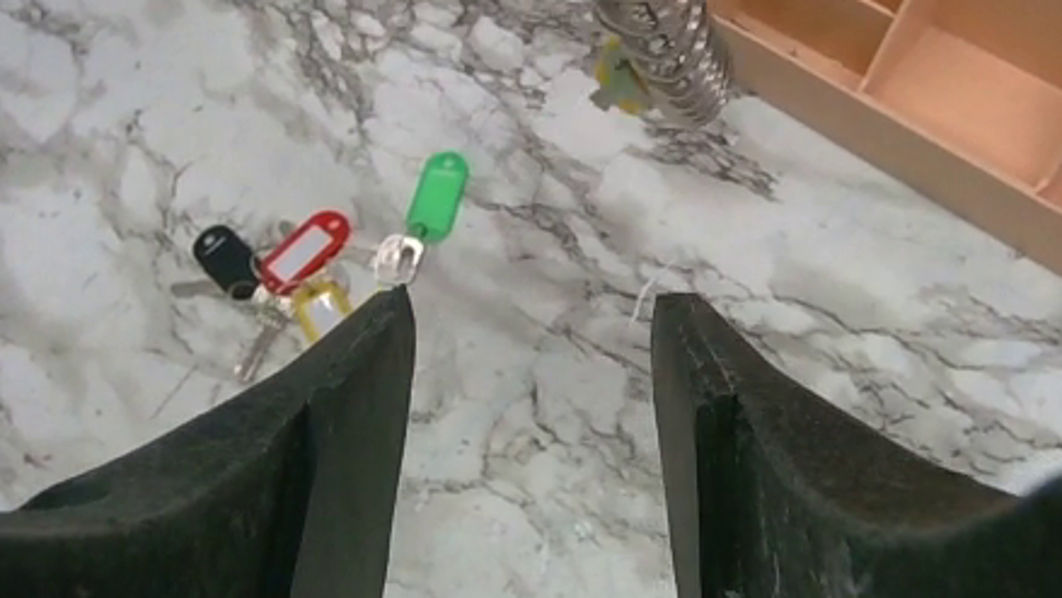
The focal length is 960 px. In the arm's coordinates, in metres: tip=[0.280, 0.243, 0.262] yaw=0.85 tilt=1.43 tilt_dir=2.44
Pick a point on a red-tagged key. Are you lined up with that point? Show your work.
Red-tagged key: at (320, 236)
Spot straight below the gripper: (662, 576)
Gap right in the image ≈ -0.151 m
Gap up in the image ≈ 0.155 m
Image right, in the arm's axes = (cos(yaw), sin(yaw)) = (cos(0.85), sin(0.85)) = (0.660, 0.751)
Image up, in the arm's axes = (-sin(yaw), cos(yaw)) = (-0.751, 0.660)
Move = gap right * image right + gap up * image up = -0.151 * (0.660, 0.751) + 0.155 * (-0.751, 0.660) = (-0.216, -0.011) m
New position = tip + move = (0.280, 0.243) + (-0.216, -0.011) = (0.064, 0.232) m
Length of the move = sqrt((-0.216)^2 + (-0.011)^2) = 0.216 m
Lined up (within 0.02 m)? 0.216 >= 0.02, so no
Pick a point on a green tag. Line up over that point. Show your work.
Green tag: at (439, 192)
Spot straight below the gripper: (662, 576)
Gap right in the image ≈ -0.094 m
Gap up in the image ≈ 0.173 m
Image right, in the arm's axes = (cos(yaw), sin(yaw)) = (cos(0.85), sin(0.85)) = (0.660, 0.751)
Image up, in the arm's axes = (-sin(yaw), cos(yaw)) = (-0.751, 0.660)
Move = gap right * image right + gap up * image up = -0.094 * (0.660, 0.751) + 0.173 * (-0.751, 0.660) = (-0.192, 0.044) m
New position = tip + move = (0.280, 0.243) + (-0.192, 0.044) = (0.088, 0.287) m
Length of the move = sqrt((-0.192)^2 + 0.044^2) = 0.197 m
Lined up before the move (within 0.02 m)? 0.197 >= 0.02, so no
